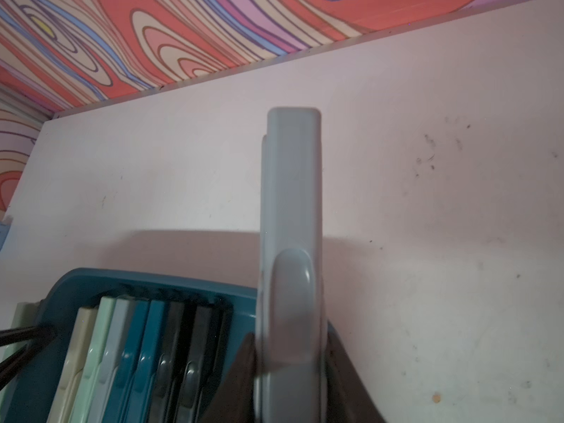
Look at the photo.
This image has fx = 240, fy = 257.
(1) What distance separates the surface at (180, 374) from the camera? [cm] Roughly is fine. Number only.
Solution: 24
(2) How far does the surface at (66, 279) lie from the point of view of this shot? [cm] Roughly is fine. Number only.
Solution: 28
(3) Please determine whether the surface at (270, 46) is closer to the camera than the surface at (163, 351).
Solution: No
